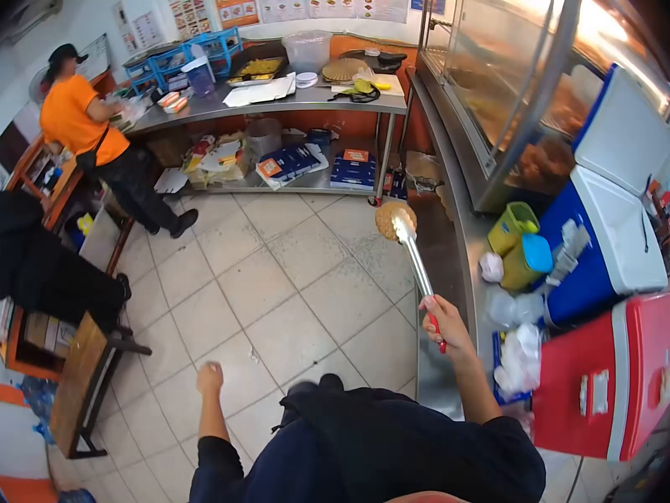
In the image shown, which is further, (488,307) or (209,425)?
(488,307)

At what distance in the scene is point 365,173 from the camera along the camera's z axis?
1.669m

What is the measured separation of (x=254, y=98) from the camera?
1079mm

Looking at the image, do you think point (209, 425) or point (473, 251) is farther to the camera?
point (473, 251)

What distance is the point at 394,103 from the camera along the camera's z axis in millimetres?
1059

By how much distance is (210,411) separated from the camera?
0.416 m

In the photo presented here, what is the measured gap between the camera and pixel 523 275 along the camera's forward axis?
514 mm

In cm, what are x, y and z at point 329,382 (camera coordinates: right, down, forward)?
(-2.4, 69.6, 124.9)

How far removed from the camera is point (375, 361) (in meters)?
1.353

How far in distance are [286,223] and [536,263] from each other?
1536mm

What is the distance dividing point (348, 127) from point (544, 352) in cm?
193.2

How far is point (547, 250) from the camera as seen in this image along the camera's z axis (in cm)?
49.9

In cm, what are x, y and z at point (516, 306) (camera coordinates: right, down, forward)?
(49.8, 14.3, 56.5)

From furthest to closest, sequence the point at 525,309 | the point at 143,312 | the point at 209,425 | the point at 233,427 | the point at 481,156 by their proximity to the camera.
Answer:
the point at 143,312, the point at 233,427, the point at 481,156, the point at 525,309, the point at 209,425

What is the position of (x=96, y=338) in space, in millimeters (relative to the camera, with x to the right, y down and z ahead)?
(-1319, 472, 901)

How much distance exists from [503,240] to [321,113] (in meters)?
1.818

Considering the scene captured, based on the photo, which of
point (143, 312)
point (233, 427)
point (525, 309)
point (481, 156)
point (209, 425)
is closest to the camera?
point (209, 425)

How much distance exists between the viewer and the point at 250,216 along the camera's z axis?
1.835 m

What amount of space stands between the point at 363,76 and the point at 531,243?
1.038m

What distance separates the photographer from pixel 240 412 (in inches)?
45.42

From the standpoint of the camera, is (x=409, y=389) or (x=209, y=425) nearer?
(x=209, y=425)

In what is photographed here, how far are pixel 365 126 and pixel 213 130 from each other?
124.1 centimetres

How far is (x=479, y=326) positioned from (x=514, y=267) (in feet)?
0.594
